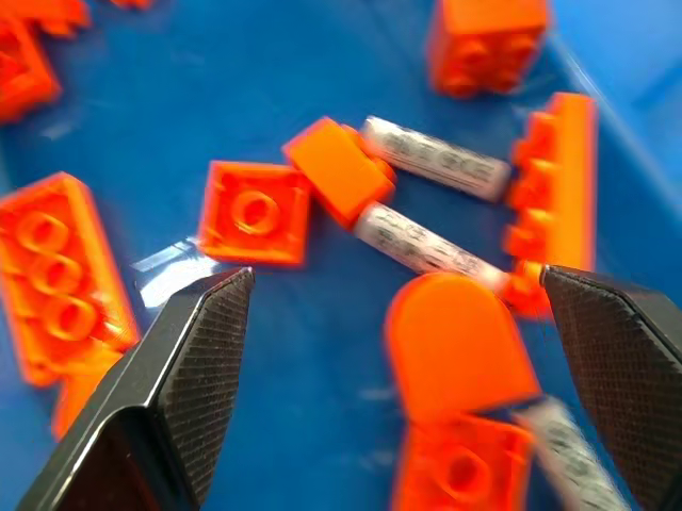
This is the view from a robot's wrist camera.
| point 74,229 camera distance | 13.4 cm |
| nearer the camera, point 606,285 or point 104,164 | point 606,285 |
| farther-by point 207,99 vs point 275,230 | 2.2 cm |
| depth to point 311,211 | 14.1 cm |
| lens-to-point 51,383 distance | 12.1 cm |
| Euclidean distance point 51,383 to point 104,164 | 7.5 cm |
